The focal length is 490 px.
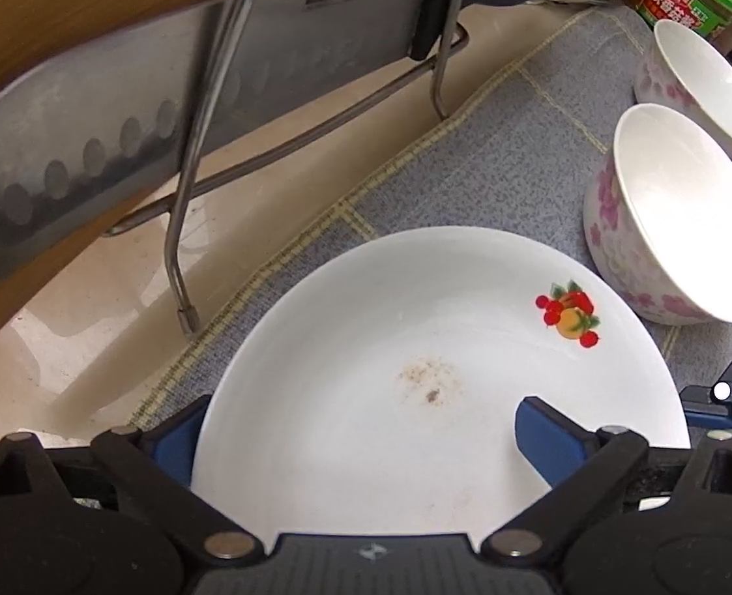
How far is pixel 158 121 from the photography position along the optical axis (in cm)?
10.1

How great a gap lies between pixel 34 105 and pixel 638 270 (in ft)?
0.663

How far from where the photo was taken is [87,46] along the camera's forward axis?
7.2 centimetres

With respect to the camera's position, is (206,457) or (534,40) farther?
(534,40)

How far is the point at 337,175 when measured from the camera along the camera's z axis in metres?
0.196

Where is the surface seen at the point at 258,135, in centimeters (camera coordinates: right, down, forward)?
(-4.5, -6.8, 19.3)

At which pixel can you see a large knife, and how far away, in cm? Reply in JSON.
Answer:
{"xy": [85, 142], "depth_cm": 8.7}

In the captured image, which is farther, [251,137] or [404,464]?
[251,137]

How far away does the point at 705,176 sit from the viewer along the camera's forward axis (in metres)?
0.205

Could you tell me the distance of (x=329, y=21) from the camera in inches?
4.72

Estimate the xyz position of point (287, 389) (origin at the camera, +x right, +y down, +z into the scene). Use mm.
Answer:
(-23, 27, 142)

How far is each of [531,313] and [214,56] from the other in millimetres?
133

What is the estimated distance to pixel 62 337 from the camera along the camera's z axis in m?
0.150

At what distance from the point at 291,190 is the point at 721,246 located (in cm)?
21.7

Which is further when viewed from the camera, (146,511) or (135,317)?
(135,317)

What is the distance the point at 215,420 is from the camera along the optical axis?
0.121 m

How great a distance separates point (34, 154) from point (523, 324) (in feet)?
0.520

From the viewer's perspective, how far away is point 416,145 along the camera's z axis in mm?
211
